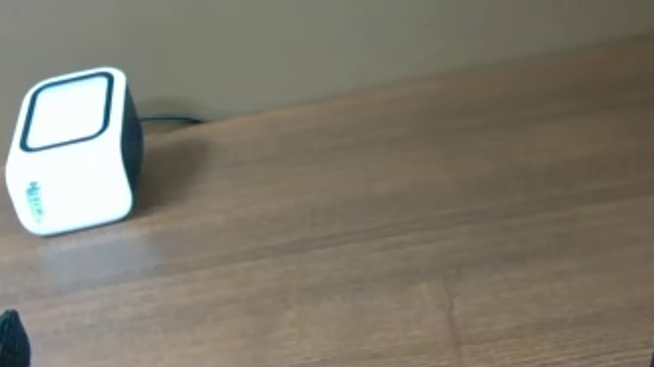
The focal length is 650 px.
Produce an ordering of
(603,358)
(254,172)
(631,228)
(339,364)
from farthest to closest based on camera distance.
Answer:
(254,172)
(631,228)
(339,364)
(603,358)

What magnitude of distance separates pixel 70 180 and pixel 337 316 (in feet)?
0.782

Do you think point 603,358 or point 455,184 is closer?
point 603,358

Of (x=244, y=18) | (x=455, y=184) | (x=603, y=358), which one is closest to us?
(x=603, y=358)

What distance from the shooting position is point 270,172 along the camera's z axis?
0.531m

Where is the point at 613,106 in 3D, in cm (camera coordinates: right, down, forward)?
(23.3, -6.3, 51.8)

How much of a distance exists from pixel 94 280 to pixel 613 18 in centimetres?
51.8

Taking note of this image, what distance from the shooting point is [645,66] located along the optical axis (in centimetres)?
56.6

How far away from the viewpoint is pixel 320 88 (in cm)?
62.8

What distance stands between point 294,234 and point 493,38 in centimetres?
30.1

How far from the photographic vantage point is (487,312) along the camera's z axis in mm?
355

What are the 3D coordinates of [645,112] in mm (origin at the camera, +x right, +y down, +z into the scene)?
(252, -56, 502)

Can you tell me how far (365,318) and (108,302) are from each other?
0.559 feet

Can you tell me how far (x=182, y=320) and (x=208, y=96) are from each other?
0.282m

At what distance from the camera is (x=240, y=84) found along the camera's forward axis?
24.40 inches

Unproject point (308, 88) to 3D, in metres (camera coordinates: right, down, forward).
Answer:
(-0.018, -0.093, 0.627)

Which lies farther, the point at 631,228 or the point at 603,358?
the point at 631,228

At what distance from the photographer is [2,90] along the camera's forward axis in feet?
1.989

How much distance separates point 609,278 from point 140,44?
44.1 cm

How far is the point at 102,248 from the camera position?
48.2cm

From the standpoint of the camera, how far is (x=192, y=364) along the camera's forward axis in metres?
0.366

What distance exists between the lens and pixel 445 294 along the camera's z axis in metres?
0.373

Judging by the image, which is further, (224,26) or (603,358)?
(224,26)
